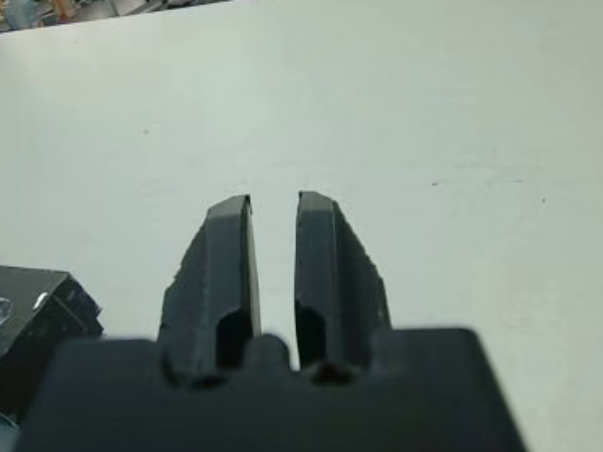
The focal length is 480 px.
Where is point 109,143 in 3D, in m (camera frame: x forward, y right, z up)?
(0.370, -0.150, 0.064)

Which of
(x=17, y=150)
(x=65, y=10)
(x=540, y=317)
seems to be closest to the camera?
(x=540, y=317)

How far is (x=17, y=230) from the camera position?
29.2 cm

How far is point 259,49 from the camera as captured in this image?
48.3 cm

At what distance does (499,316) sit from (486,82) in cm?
19.8

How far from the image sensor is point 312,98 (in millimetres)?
355

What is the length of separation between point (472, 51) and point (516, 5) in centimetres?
10.1

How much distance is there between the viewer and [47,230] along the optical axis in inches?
11.16

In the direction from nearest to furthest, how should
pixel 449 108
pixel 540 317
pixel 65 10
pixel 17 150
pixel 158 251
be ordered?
1. pixel 540 317
2. pixel 158 251
3. pixel 449 108
4. pixel 17 150
5. pixel 65 10

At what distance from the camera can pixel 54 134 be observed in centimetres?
41.4

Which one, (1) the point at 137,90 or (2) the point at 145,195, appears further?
(1) the point at 137,90

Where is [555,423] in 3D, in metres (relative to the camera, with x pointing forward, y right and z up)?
(0.137, 0.070, -0.055)

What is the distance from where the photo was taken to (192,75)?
1.510ft

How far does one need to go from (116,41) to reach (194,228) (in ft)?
1.693

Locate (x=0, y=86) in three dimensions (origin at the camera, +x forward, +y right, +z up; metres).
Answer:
(0.593, -0.380, 0.176)

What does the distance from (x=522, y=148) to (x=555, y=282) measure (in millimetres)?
95

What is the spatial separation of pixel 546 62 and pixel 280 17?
335 mm

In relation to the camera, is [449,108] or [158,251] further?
[449,108]

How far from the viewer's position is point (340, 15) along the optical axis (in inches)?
20.12

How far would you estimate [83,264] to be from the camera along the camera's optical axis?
24.7 centimetres

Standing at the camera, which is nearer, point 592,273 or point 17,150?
point 592,273

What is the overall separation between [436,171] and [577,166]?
6.2 centimetres

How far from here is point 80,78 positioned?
542 millimetres
